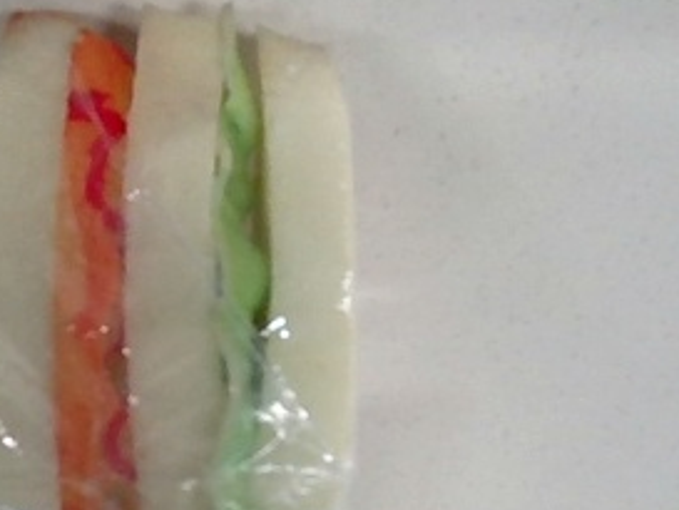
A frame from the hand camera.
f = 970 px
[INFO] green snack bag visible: 0
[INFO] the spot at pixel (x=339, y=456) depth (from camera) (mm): 111
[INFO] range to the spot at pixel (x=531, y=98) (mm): 161
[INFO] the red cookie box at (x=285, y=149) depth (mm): red cookie box not visible
